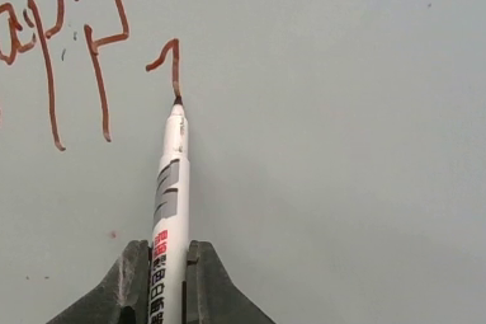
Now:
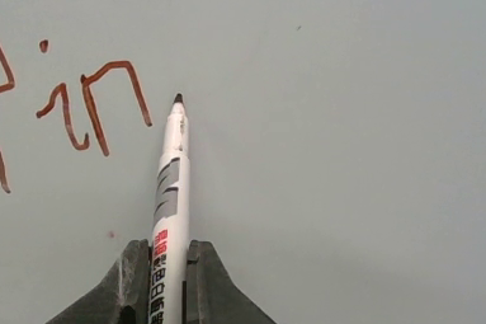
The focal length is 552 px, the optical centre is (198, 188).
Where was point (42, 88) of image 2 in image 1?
[155, 41]
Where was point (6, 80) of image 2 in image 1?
[121, 30]
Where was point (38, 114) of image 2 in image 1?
[148, 68]
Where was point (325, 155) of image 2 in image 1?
[428, 140]
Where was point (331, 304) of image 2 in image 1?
[410, 292]
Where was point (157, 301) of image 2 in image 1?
on the gripper
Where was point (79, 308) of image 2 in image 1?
on the gripper
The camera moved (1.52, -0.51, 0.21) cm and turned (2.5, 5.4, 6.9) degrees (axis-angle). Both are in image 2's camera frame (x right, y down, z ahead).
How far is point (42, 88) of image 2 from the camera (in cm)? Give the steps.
Match in image 1: (155, 41)
Lens distortion: small
With the camera's turn undone = (155, 41) rotated by (-2.5, -5.4, -6.9) degrees = (87, 74)
Disparity in x = 87 - 42 = 45 px
Pixels from centre = 87 - 198 = -111 px
Depth = (focal length * move right - pixels from centre * move ahead) / disparity = (552 * 1.52 - (-111) * 0.21) / 45 = (839.04 - (-23.31)) / 45 = 862.35 / 45 = 19.2 cm
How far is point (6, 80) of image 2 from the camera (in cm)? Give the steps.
Match in image 1: (121, 30)
Lens distortion: small
With the camera's turn undone = (121, 30) rotated by (-2.5, -5.4, -6.9) degrees = (51, 67)
Disparity in x = 51 - 6 = 45 px
Pixels from centre = 51 - 198 = -147 px
Depth = (focal length * move right - pixels from centre * move ahead) / disparity = (552 * 1.52 - (-147) * 0.21) / 45 = (839.04 - (-30.87)) / 45 = 869.91 / 45 = 19.3 cm
